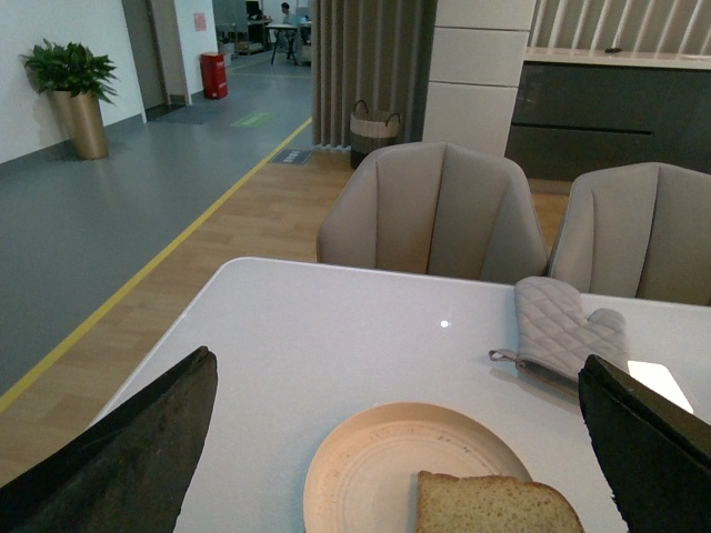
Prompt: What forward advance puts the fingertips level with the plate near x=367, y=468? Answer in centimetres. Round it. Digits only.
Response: 22

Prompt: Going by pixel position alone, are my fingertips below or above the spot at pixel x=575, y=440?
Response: above

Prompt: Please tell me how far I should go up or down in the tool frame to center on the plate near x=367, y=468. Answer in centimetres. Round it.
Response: 34 down

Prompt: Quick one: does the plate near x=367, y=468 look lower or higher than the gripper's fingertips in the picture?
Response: lower

